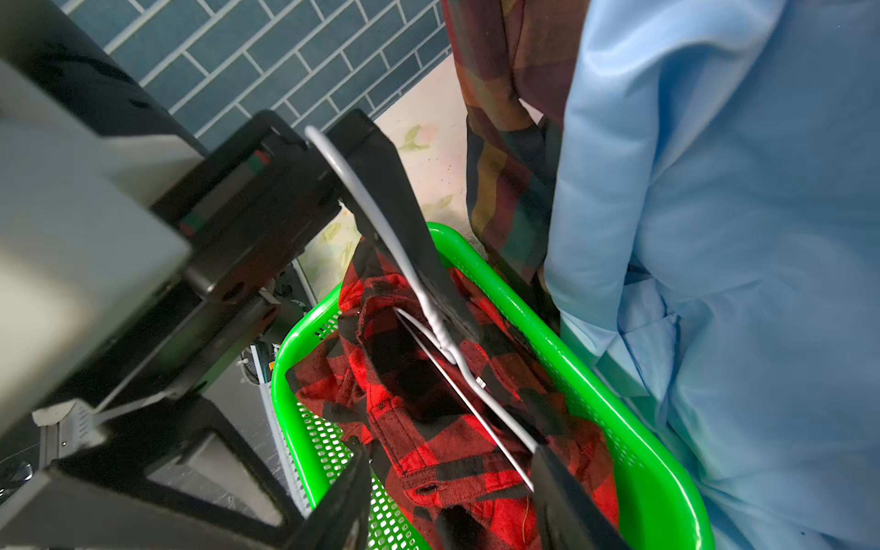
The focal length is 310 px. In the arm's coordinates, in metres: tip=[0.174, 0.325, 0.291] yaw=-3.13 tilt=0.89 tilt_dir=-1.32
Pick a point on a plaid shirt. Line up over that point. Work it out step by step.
Plaid shirt: pixel (368, 381)
Going straight down, the gripper lands at: (505, 439)
Gap right in the image ≈ -0.114 m
Gap up in the image ≈ 0.041 m
Image right, in the arm's axes = (cos(yaw), sin(yaw)) = (cos(-3.13), sin(-3.13)) = (-1.000, -0.012)
Image up, in the arm's axes = (-sin(yaw), cos(yaw)) = (0.012, -1.000)
Move = gap right · image right + gap up · image up = -0.114 · (-1.000, -0.012) + 0.041 · (0.012, -1.000) = (0.114, -0.040) m
New position = tip + move = (0.174, 0.325) + (0.114, -0.040) = (0.288, 0.285) m
Distance to move = √(0.114² + (-0.040)²) = 0.121 m
Lined up before moving (within 0.02 m)? 0.121 ≥ 0.02, so no
